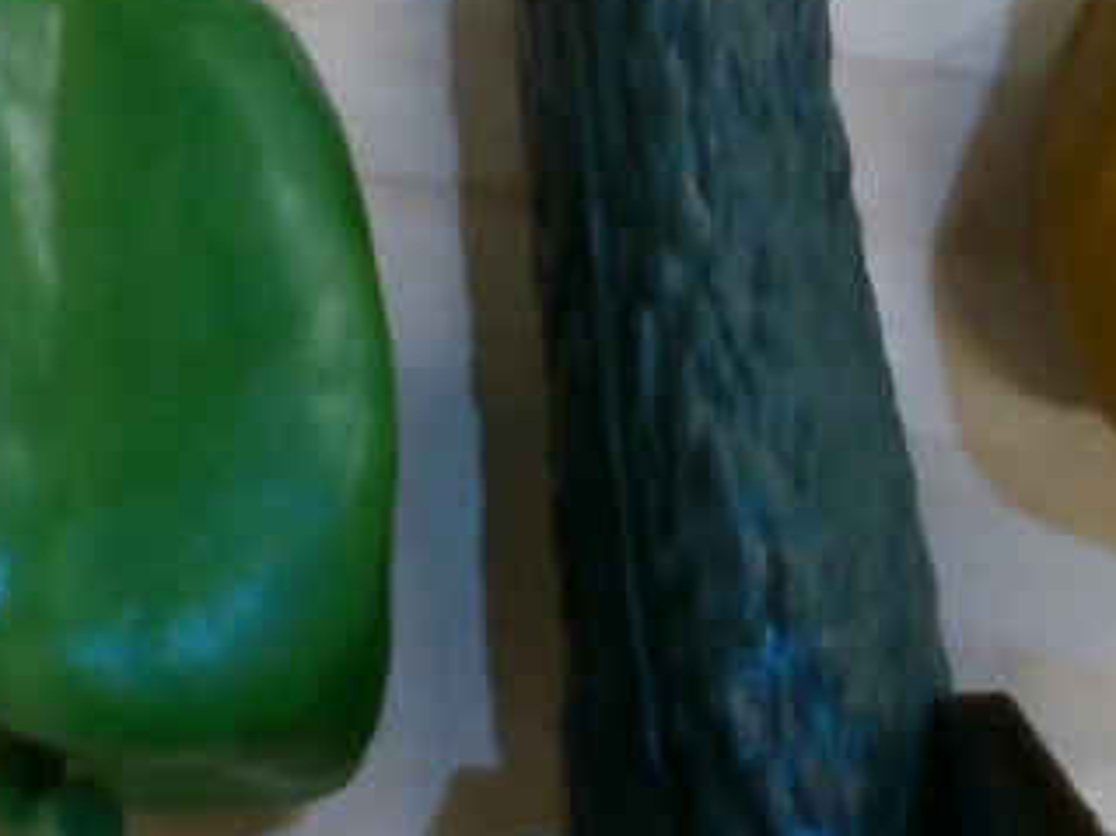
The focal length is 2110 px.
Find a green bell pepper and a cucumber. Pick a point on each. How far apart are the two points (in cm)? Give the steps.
Green bell pepper: pixel (33, 554), depth: about 17.5 cm
Cucumber: pixel (757, 662), depth: about 16.8 cm
Offset in the image plane: about 5.9 cm
Depth offset = 17.5 - 16.8 = 0.7 cm
Distance = sqrt(offset in the image plane^2 + depth offset^2) = sqrt(5.9^2 + 0.7^2) = 5.9 cm
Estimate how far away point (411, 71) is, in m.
0.26
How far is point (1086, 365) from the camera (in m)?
0.23
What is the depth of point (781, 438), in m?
0.18
